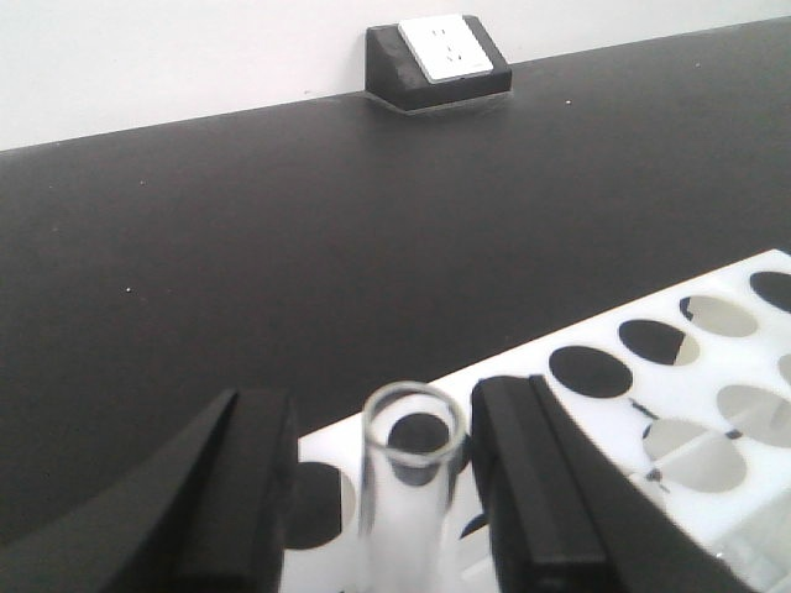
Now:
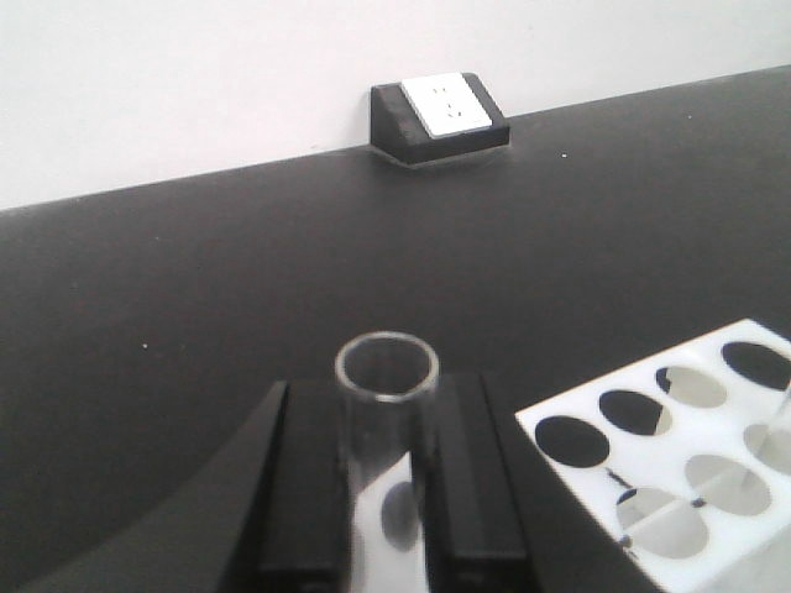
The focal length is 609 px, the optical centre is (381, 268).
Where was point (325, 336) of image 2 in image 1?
[319, 281]
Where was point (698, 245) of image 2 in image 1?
[709, 190]
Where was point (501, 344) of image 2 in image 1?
[504, 288]
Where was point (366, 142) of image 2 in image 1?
[361, 88]
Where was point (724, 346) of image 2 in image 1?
[752, 276]
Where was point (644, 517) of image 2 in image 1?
[674, 449]
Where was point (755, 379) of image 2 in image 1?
[787, 309]
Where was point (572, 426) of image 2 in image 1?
[591, 356]
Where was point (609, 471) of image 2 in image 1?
[634, 401]
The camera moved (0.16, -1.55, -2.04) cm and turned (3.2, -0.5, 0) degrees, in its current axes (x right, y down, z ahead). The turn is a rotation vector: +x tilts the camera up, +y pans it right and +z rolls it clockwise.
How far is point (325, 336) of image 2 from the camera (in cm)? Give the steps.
Match in image 1: (319, 281)
Lens distortion: small
Without the rotation = (319, 281) rotated by (-3.2, 0.5, 0) degrees = (324, 315)
Parallax in y = 315 - 336 = -21 px
Pixels from centre = 315 - 268 = 47 px
Depth = (focal length * move down - pixels from centre * move ahead) / parallax = (609 * (-1.55) - 47 * (-2.04)) / (-21) = (-943.95 - (-95.88)) / (-21) = -848.07 / (-21) = 40.4 cm
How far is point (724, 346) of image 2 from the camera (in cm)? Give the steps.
Match in image 1: (752, 276)
Lens distortion: small
Without the rotation = (752, 276) rotated by (-3.2, 0.5, 0) degrees = (760, 310)
Parallax in x = 760 - 724 = 36 px
Pixels from centre = 760 - 381 = 379 px
Depth = (focal length * move right - pixels from centre * move ahead) / parallax = (609 * 0.16 - 379 * (-2.04)) / 36 = (97.44 - (-773.16)) / 36 = 870.6 / 36 = 24.2 cm
